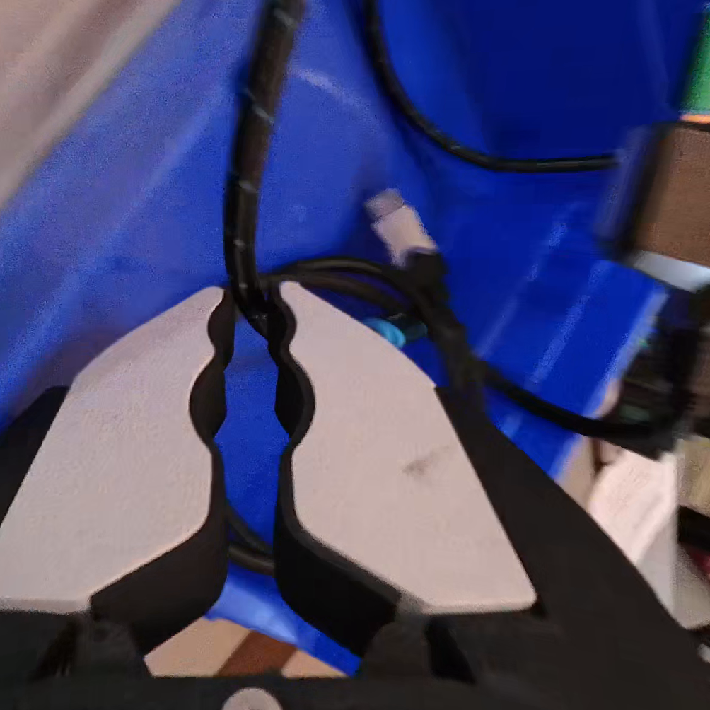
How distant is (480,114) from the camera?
0.994 feet

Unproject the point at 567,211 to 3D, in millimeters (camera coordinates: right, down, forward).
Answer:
(99, -72, 303)

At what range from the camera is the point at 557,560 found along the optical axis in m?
0.075

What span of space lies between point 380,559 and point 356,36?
22.5cm

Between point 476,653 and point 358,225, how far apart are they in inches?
8.86

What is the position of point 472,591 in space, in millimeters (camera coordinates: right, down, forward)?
(12, 27, 70)

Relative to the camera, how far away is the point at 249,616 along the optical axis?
215 mm

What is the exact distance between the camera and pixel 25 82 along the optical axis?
5.83 inches

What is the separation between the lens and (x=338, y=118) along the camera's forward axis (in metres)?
0.240

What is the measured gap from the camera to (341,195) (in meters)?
0.255

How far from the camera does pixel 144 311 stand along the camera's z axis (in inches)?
7.69

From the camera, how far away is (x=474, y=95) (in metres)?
0.295
